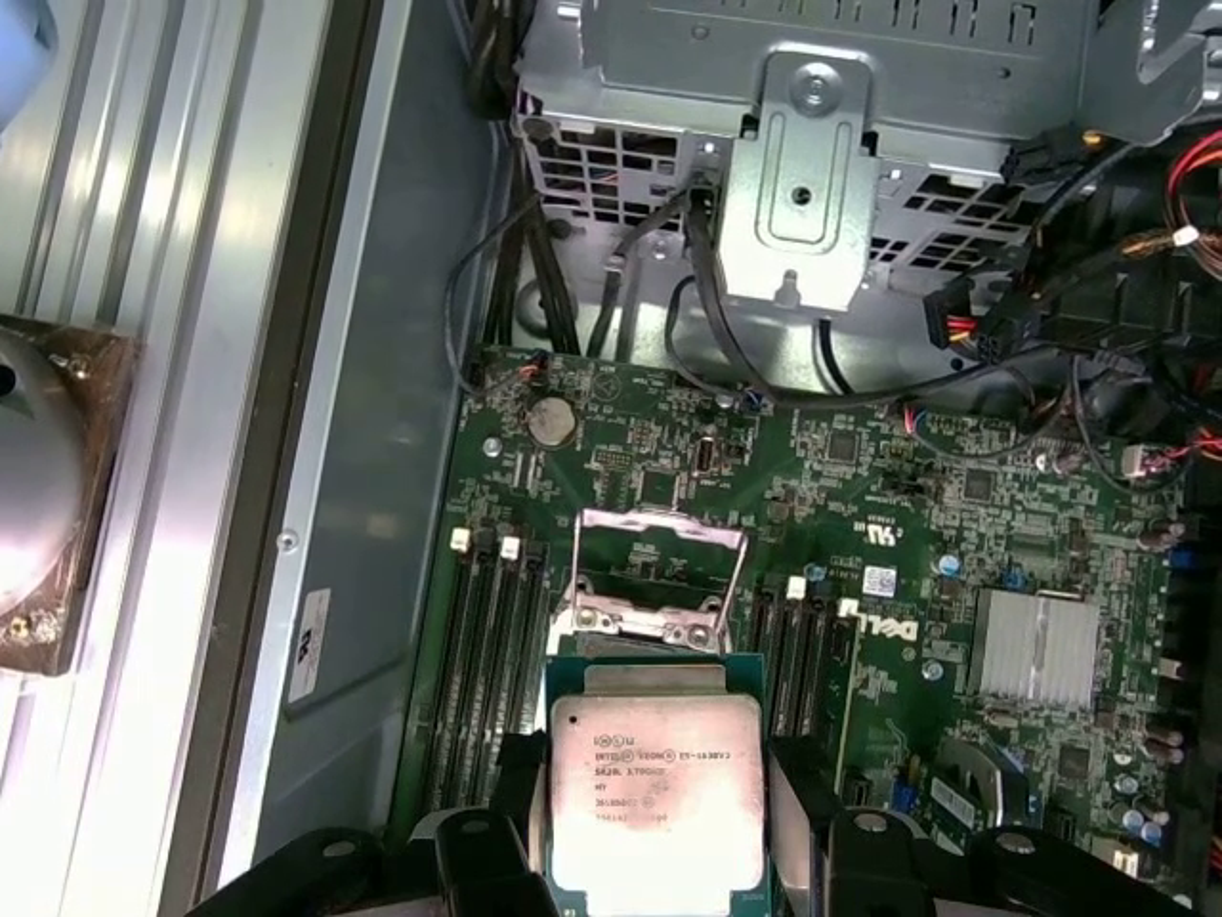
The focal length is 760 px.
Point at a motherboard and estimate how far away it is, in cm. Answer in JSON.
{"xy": [951, 616], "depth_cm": 31.1}
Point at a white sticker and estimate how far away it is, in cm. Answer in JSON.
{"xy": [308, 682], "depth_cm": 21.3}
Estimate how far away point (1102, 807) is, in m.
0.302
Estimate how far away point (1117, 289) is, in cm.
24.4
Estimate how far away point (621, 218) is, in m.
0.327
